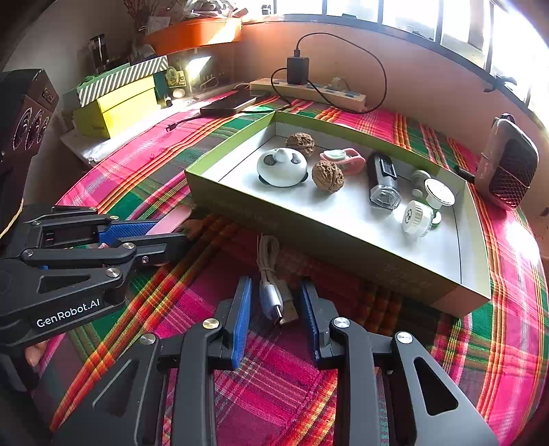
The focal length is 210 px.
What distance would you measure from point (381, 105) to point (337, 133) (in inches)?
12.92

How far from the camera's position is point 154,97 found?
358 mm

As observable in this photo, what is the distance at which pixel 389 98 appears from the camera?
370 millimetres

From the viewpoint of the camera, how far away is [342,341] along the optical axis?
0.221 feet

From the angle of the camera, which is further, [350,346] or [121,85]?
[121,85]

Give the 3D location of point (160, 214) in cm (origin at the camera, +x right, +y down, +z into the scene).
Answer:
(-9.9, -1.4, 16.8)

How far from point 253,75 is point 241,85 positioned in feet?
0.303

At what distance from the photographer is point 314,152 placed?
221mm

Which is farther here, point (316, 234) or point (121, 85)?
point (121, 85)

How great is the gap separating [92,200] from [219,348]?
0.250 metres

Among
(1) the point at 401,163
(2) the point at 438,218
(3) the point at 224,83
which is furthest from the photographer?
(3) the point at 224,83

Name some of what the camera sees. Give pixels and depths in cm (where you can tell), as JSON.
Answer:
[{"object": "box", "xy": [377, 271], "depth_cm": 11.4}, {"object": "coiled white USB cable", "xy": [271, 274]}, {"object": "white panda-like gadget", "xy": [282, 167], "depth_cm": 17.6}, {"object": "black flashlight", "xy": [383, 182], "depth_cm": 16.1}, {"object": "small pink pouch", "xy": [511, 168]}]

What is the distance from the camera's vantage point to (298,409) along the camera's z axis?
0.081 metres

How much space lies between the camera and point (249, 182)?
18.8cm

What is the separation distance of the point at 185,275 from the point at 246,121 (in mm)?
250

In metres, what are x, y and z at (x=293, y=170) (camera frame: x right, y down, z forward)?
(0.018, -0.051, 0.177)

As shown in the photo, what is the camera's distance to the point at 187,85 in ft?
1.366

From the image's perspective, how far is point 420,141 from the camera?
0.935 feet
